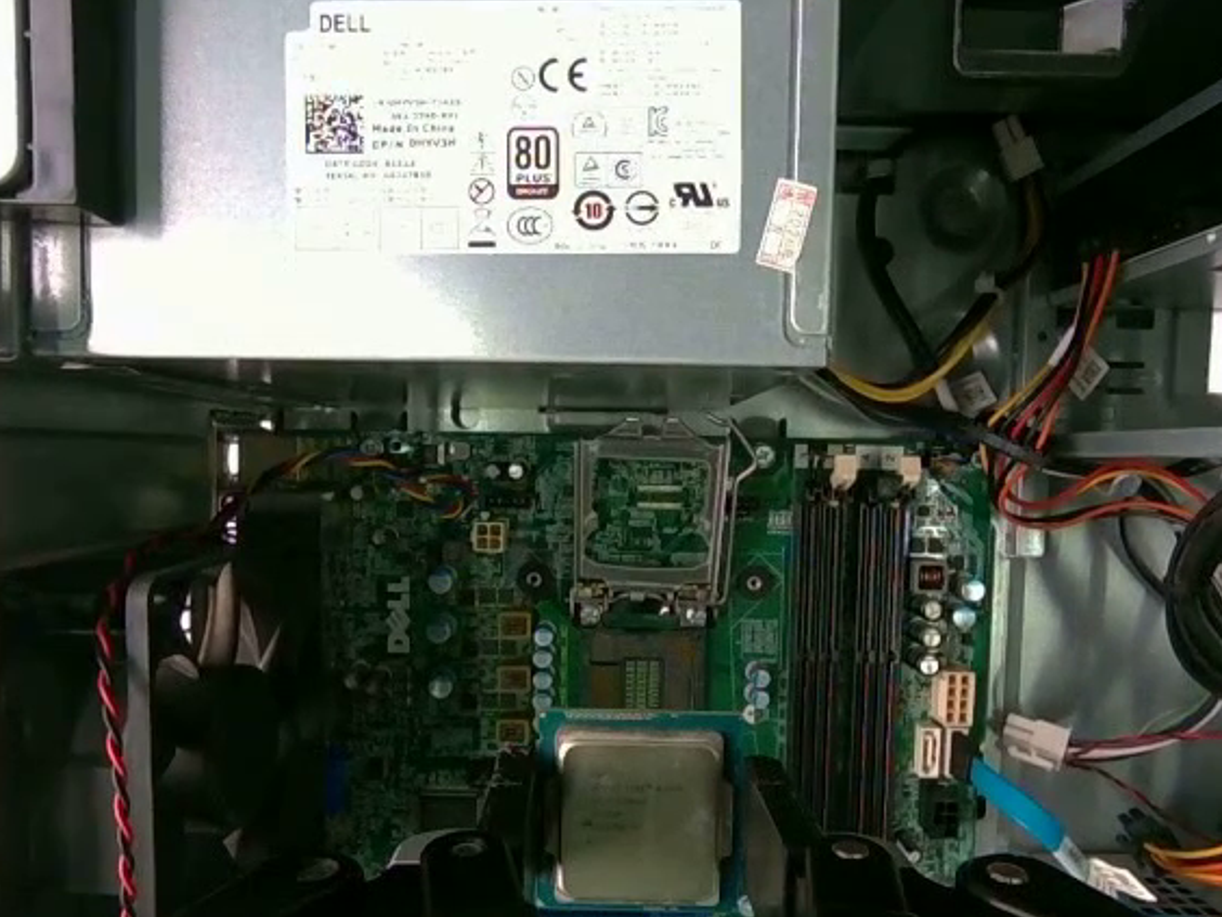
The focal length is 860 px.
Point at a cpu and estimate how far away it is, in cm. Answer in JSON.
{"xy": [635, 814], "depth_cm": 15.6}
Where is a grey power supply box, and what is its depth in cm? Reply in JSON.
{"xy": [460, 172], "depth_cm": 14.6}
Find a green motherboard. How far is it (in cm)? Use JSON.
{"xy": [438, 629], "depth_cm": 28.7}
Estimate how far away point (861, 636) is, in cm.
28.7
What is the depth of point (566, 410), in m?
0.292
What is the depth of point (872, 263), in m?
0.294
